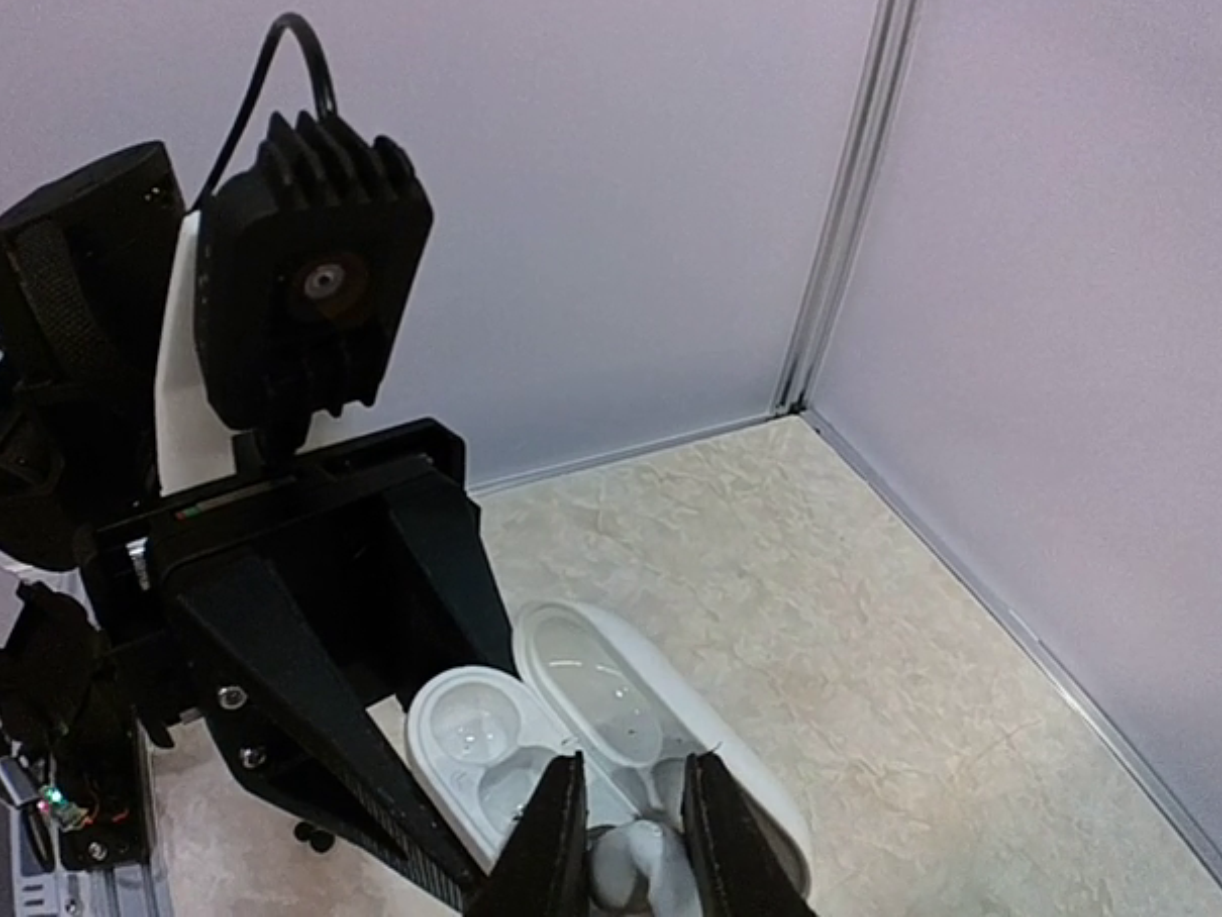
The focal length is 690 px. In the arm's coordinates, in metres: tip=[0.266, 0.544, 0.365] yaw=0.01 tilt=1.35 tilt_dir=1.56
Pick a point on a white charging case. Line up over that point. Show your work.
White charging case: at (596, 693)
Going straight down, the gripper lands at: (630, 795)
Error right in the image ≈ -0.006 m
Error up in the image ≈ 0.016 m
Image right, in the arm's axes = (cos(yaw), sin(yaw)) = (cos(0.01), sin(0.01)) = (1.000, 0.010)
Image up, in the arm's axes = (-sin(yaw), cos(yaw)) = (-0.010, 1.000)
Move = error right × image right + error up × image up = -0.006 × (1.000, 0.010) + 0.016 × (-0.010, 1.000) = (-0.006, 0.016) m
New position = tip + move = (0.266, 0.544) + (-0.006, 0.016) = (0.260, 0.560) m
Distance to move = √((-0.006)² + 0.016²) = 0.017 m
Lined up before moving (within 0.02 m)? 0.017 < 0.02, so yes
